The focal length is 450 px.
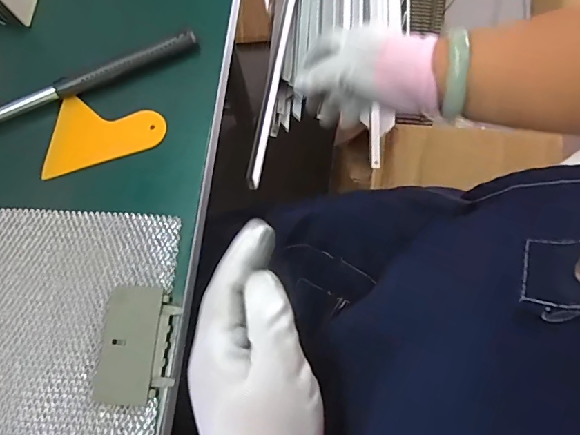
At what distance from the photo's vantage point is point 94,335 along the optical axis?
13.55 inches

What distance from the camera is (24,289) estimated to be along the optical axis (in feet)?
1.177

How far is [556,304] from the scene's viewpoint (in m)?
0.150

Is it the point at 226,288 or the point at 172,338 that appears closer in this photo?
the point at 226,288

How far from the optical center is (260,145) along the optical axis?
1.765 feet

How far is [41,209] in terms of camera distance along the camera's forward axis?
36.9 cm

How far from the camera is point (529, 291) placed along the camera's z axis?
157mm

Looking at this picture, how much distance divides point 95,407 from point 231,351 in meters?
0.171

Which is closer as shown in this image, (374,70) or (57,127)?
(374,70)

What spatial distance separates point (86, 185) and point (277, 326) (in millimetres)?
244

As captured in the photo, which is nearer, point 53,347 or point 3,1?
point 53,347

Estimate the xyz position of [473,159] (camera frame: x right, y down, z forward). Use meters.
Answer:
(0.237, -0.075, 0.575)

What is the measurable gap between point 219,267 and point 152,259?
13.4 cm

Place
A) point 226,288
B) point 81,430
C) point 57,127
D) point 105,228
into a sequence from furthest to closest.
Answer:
point 57,127
point 105,228
point 81,430
point 226,288

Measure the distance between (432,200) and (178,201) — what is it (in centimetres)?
22.2

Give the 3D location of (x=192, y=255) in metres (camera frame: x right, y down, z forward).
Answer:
(-0.080, 0.032, 0.366)

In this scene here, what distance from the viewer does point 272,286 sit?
225mm

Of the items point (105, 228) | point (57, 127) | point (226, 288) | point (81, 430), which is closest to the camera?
point (226, 288)

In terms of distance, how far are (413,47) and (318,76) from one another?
8.0 centimetres

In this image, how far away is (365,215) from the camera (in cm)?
39.2

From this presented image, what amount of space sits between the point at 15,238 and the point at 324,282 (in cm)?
26.2

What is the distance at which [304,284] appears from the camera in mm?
412

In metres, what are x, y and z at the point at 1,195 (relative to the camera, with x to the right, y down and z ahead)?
(-0.247, -0.019, 0.380)
